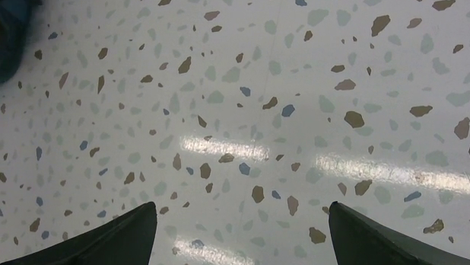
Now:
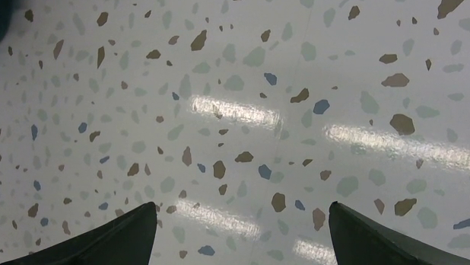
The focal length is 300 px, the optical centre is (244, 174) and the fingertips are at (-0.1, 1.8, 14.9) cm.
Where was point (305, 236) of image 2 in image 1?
[282, 221]
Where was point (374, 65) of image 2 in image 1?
[327, 74]
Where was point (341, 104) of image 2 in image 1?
[304, 107]
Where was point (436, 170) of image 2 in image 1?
[384, 155]
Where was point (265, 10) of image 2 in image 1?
[238, 38]
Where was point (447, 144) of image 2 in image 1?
[391, 132]
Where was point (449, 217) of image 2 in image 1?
[400, 192]
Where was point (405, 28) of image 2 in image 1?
[348, 45]
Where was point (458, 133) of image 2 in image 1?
[398, 123]
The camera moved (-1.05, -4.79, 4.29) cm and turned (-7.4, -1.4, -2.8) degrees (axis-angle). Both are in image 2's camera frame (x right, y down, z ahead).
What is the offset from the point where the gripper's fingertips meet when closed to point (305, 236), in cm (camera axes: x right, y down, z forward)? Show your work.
Same point in image 1: (282, 221)
Lens distortion: small
With the camera's turn undone = (282, 221) rotated by (7.4, 1.4, 2.8) degrees = (288, 184)
Parallax in y = 184 − 236 = -52 px
Pixels from centre = 184 − 174 = 10 px
Depth = (focal length × move down − pixels from centre × move ahead) / parallax = (300 × (-4.79) − 10 × 4.29) / (-52) = (-1437 − 42.9) / (-52) = -1479.9 / (-52) = 28.5 cm
Right of the camera = (x − centre x) × depth / focal length = (305 − 244) × 28.5 / 300 = 5.8 cm
Down from the camera = (y − centre y) × depth / focal length = (236 − 174) × 28.5 / 300 = 5.9 cm
From the fingertips = (right, down, depth) − fingertips = (5.8, 5.9, 28.5) − (-0.1, 1.8, 14.9) = (5.9, 4.1, 13.6) cm
Would closing now pinch that exact spot? no
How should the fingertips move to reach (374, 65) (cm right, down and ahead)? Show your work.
Same point in image 1: (327, 74)
Lens distortion: small
With the camera's turn undone = (327, 74) rotated by (7.4, 1.4, 2.8) degrees = (346, 33)
Parallax in y = 33 − 65 = -32 px
Pixels from centre = 33 − 174 = -141 px
Depth = (focal length × move down − pixels from centre × move ahead) / parallax = (300 × (-4.79) − (-141) × 4.29) / (-32) = (-1437 − (-604.89)) / (-32) = -832.11 / (-32) = 26.0 cm
Right of the camera = (x − centre x) × depth / focal length = (374 − 244) × 26.0 / 300 = 11.3 cm
Down from the camera = (y − centre y) × depth / focal length = (65 − 174) × 26.0 / 300 = -9.4 cm
From the fingertips = (right, down, depth) − fingertips = (11.3, -9.4, 26.0) − (-0.1, 1.8, 14.9) = (11.4, -11.2, 11.1) cm
Would closing now pinch that exact spot? no
